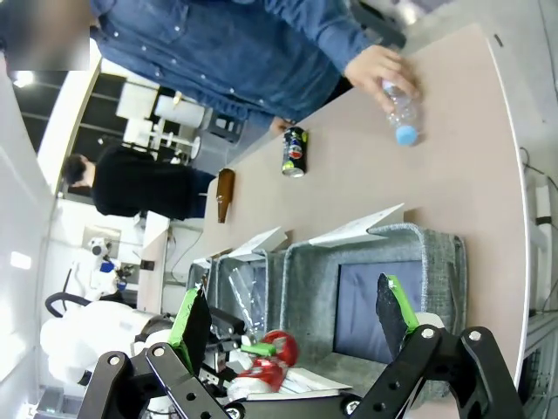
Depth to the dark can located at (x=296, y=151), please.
The camera is 719 millimetres from the dark can located at (x=296, y=151).
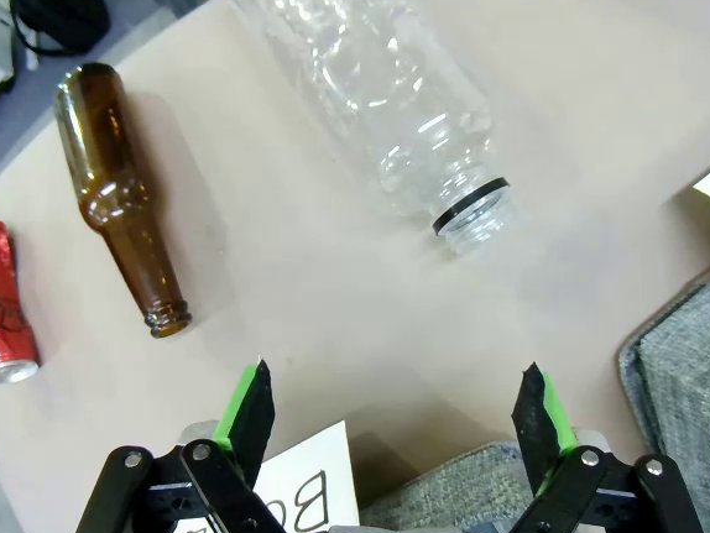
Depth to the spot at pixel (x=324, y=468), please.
The camera is 208 millimetres from the spot at pixel (x=324, y=468).
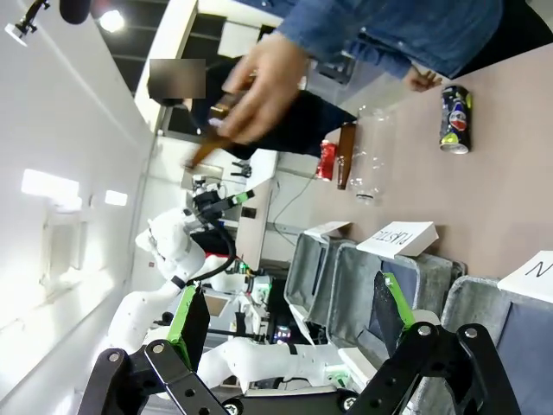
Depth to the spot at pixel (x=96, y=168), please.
The camera is 3066 millimetres from the spot at pixel (x=96, y=168).
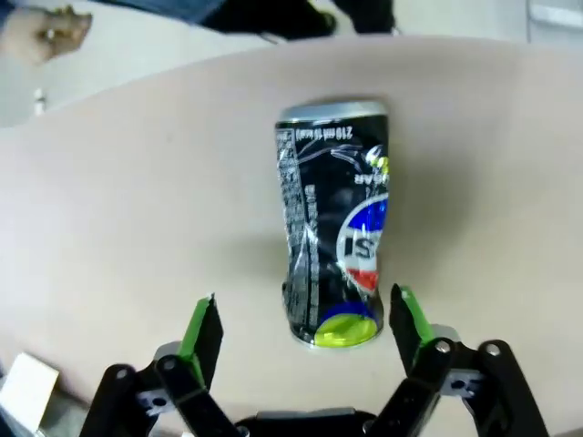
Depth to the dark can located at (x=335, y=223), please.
The camera is 142 millimetres from the dark can located at (x=335, y=223).
